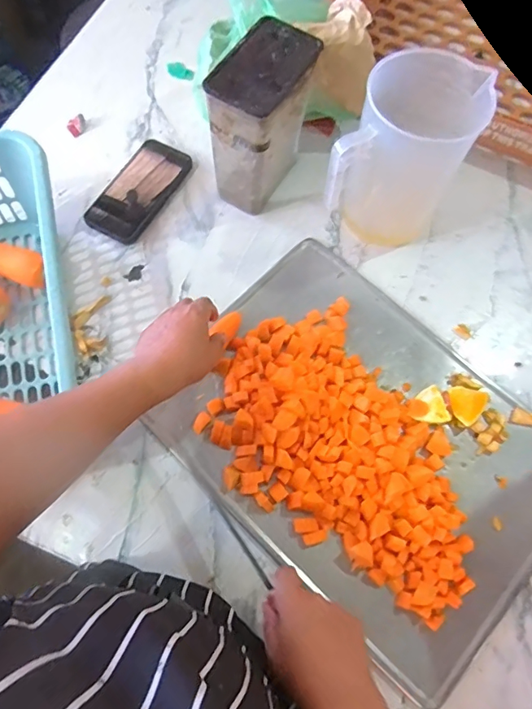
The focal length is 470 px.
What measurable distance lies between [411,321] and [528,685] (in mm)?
405

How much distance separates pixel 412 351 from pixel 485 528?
0.723 ft

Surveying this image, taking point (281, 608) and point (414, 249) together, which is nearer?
point (281, 608)

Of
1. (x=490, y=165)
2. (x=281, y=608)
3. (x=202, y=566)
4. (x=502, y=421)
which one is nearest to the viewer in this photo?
(x=281, y=608)

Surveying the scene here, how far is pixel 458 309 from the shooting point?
62.9 centimetres

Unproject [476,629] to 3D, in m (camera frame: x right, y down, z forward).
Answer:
(0.213, 0.279, 0.479)

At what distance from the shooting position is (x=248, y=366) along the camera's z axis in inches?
22.48

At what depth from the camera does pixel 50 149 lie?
0.695 m

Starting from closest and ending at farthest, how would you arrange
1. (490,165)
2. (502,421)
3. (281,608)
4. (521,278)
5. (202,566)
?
(281,608), (202,566), (502,421), (521,278), (490,165)

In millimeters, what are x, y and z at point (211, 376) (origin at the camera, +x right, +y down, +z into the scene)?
(-66, 26, 572)

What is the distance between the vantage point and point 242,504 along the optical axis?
0.522m

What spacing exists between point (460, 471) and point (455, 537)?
0.075 metres

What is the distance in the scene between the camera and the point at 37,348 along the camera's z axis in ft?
1.925

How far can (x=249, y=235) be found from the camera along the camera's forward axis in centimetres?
65.8

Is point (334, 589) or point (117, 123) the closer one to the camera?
point (334, 589)

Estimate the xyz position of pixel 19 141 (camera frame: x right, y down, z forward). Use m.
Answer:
(-0.289, -0.249, 0.553)

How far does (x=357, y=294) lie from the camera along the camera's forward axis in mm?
619

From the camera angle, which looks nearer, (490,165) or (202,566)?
(202,566)

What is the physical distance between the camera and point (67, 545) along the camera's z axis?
509 mm

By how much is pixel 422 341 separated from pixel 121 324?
0.388 metres

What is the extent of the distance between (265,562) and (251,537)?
0.029 m

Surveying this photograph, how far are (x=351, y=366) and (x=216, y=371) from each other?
165mm

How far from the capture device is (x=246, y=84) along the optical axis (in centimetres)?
51.6
